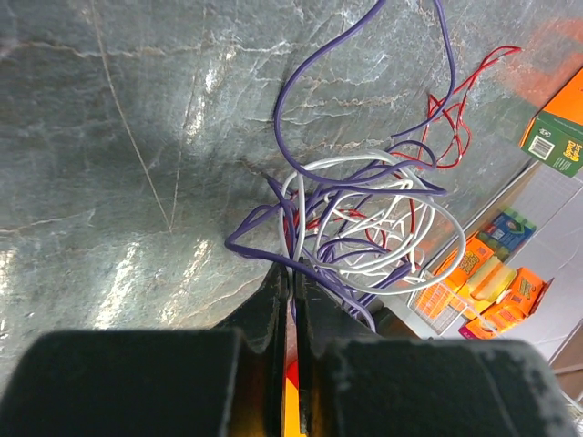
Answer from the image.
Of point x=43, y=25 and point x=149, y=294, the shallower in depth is point x=43, y=25.
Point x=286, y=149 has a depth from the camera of 13.1 centimetres.
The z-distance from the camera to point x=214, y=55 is 9.0 centimetres.
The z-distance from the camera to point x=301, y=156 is 14.3 centimetres.
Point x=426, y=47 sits 15.3 centimetres from the camera.
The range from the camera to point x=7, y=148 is 7.3 centimetres.
